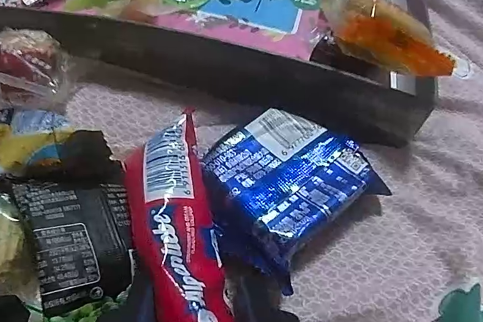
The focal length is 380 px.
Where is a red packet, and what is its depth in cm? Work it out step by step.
Position in the image: (191, 246)
Opposite edges: (153, 283), (224, 269)
Size in the image = sqrt((224 - 153)**2 + (283 - 269)**2) = 72 px
Physical size ~ 2.1 cm
Distance = focal length * physical size / size in the image = 380 * 2.1 / 72 = 11.1 cm
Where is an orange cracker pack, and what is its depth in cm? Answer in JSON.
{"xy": [387, 33], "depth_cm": 12.5}
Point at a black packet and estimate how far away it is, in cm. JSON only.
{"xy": [75, 240], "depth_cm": 11.2}
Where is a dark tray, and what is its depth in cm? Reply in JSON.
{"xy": [240, 75], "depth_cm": 15.8}
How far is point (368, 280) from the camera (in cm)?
12.3
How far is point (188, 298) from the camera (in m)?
0.099
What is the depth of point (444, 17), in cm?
21.8
